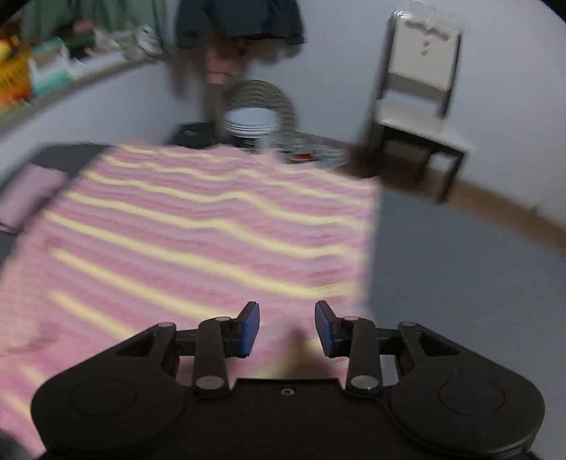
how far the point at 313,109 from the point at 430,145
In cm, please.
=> approx. 74.9 cm
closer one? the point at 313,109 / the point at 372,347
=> the point at 372,347
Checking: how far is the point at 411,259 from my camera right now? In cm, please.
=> approx. 28.9 cm
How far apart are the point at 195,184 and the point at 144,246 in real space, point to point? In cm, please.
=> approx. 12.7 cm
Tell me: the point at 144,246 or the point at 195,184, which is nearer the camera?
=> the point at 144,246
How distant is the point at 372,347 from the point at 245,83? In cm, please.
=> approx. 154.2 cm
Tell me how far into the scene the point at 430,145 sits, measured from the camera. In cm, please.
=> approx. 85.1 cm
